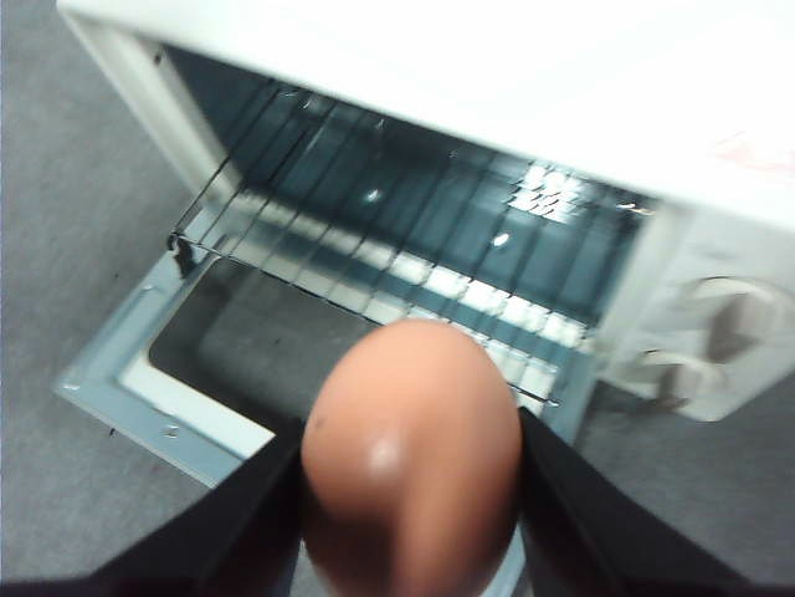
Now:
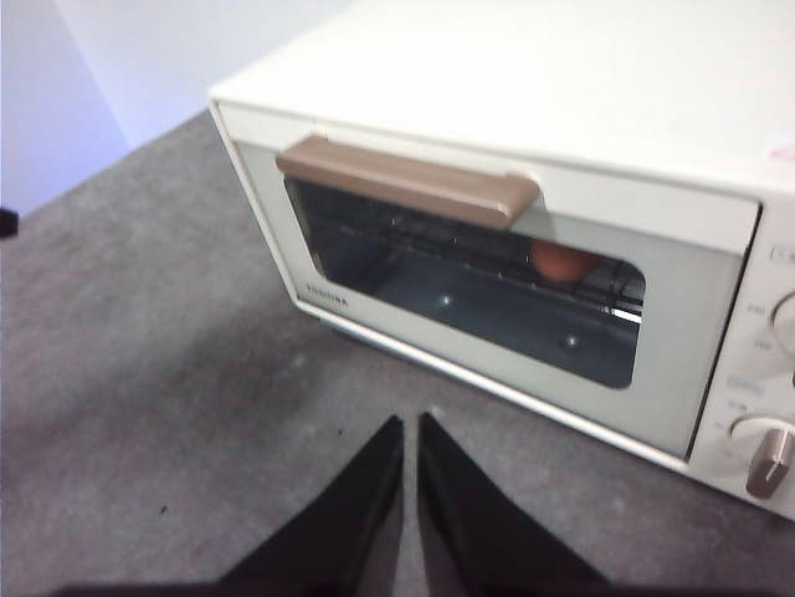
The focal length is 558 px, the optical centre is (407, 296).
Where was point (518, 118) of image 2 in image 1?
[447, 65]
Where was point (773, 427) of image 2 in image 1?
[682, 362]
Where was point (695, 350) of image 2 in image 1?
[617, 299]
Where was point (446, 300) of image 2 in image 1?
[372, 196]
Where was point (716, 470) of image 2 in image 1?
[626, 379]
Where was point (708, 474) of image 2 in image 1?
[620, 381]
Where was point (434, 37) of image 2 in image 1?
out of view
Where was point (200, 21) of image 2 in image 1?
out of view
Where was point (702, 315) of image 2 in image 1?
[628, 276]
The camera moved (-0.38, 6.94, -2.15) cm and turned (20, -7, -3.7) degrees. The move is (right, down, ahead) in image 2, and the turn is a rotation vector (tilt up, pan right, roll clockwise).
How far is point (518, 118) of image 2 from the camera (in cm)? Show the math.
Same point in image 1: (447, 65)
Lens distortion: small
With the camera's turn undone = (447, 65) rotated by (-20, 7, 3.7) degrees = (519, 275)
Shift in y = 275 - 118 = 157 px
Pixels from centre = 275 - 296 = -21 px
Depth = (focal length · move down - pixels from centre · move ahead) / shift = (558 · 6.94 - (-21) · (-2.15)) / 157 = (3872.52 - 45.15) / 157 = 3827.37 / 157 = 24.4 cm
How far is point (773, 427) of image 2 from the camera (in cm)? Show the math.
Same point in image 1: (682, 362)
Lens distortion: small
With the camera's turn undone = (682, 362) rotated by (-20, 7, 3.7) degrees = (802, 617)
Shift in y = 617 - 427 = 190 px
Pixels from centre = 617 - 296 = 321 px
Depth = (focal length · move down - pixels from centre · move ahead) / shift = (558 · 6.94 - 321 · (-2.15)) / 190 = (3872.52 - (-690.15)) / 190 = 4562.67 / 190 = 24.0 cm
